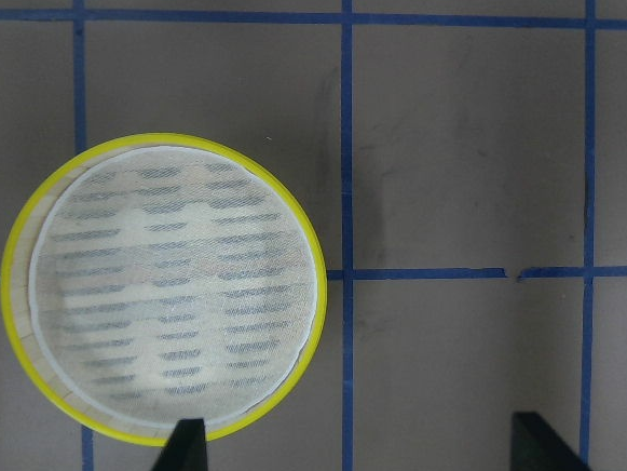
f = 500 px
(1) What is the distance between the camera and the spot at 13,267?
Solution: 37.5 cm
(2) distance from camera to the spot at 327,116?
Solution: 47.9 cm
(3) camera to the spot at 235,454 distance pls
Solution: 48.6 cm
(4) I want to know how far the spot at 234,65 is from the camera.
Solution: 47.6 cm
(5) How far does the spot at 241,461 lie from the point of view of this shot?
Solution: 48.6 cm
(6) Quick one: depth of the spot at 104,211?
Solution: 39.3 cm
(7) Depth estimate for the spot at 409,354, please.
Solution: 48.8 cm
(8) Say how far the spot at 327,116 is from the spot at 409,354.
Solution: 24.6 cm
